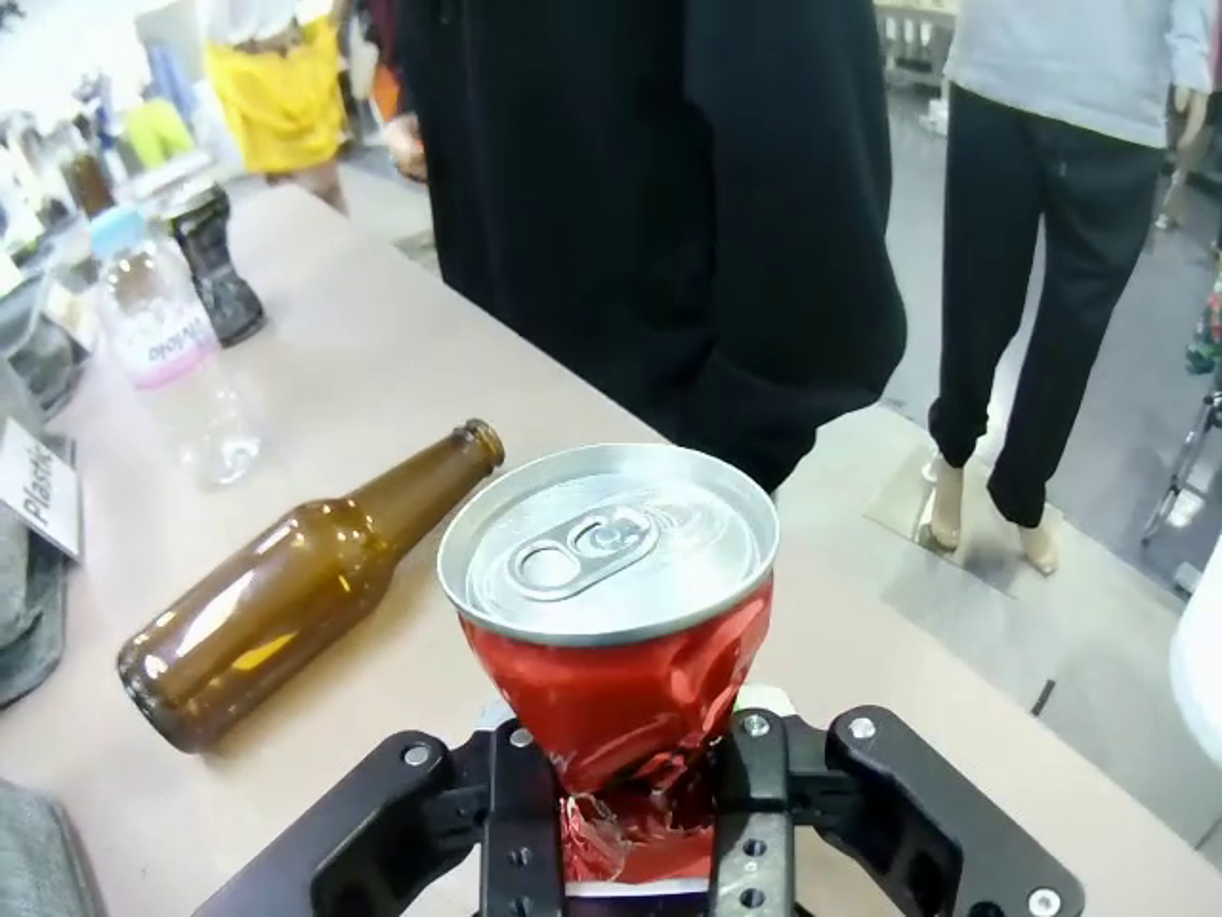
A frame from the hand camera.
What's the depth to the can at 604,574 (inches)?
4.1

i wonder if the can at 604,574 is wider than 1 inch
Yes.

